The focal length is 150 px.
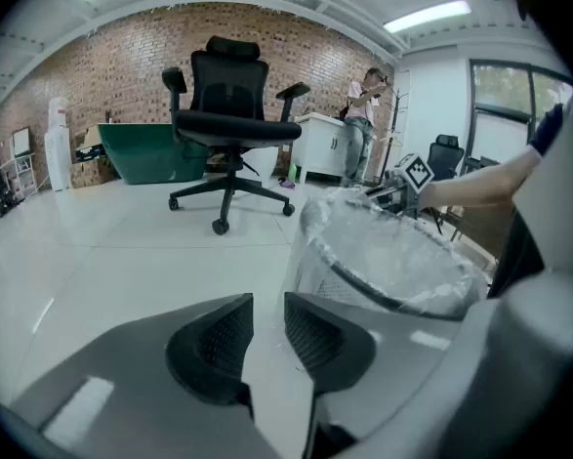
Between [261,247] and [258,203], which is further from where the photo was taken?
[258,203]

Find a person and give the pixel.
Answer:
(363, 104)

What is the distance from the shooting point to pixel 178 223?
57.9 centimetres

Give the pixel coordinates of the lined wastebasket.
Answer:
(384,261)

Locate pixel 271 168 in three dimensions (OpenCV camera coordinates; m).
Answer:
(-0.155, -0.674, 1.543)

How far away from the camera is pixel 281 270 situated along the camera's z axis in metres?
0.462

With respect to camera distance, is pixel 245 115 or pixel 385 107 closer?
pixel 245 115

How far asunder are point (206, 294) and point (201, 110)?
0.940 m

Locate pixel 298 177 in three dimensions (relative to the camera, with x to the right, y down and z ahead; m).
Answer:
(0.160, -0.687, 1.878)

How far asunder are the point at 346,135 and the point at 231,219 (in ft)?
5.567

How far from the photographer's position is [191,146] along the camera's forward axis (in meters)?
1.040

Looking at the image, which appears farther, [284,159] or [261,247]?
[284,159]

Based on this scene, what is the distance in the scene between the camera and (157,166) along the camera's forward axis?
0.974 meters

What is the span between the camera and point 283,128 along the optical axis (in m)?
0.511

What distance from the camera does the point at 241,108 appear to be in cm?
73.3

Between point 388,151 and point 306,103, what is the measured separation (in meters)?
1.475

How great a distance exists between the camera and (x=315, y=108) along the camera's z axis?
1.693 m

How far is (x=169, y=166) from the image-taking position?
102.5 cm

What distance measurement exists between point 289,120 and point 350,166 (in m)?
1.018
